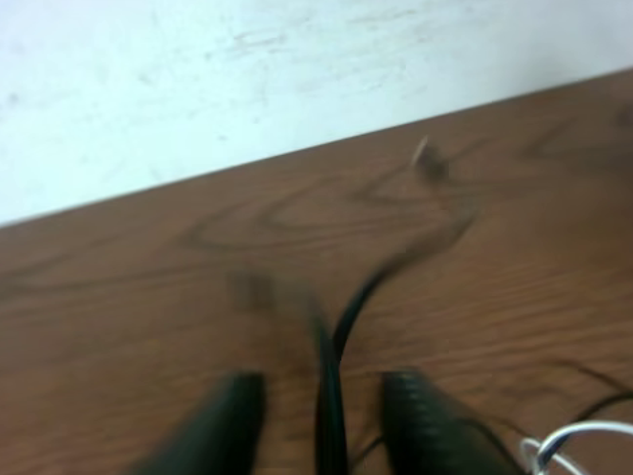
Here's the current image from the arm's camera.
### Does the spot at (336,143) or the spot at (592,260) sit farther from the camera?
the spot at (336,143)

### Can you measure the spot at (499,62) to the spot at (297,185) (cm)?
roughly 28.9cm

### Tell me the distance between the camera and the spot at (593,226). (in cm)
roughly 42.9cm

